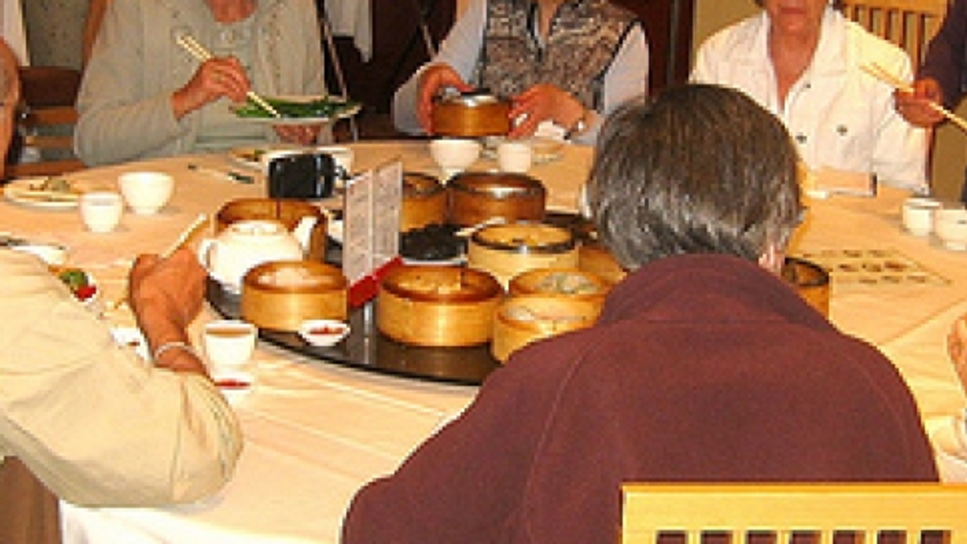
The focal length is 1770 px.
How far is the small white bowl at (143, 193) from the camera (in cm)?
295.9
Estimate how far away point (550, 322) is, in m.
2.248
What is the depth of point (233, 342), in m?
2.211
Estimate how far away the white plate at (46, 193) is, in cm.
298.8
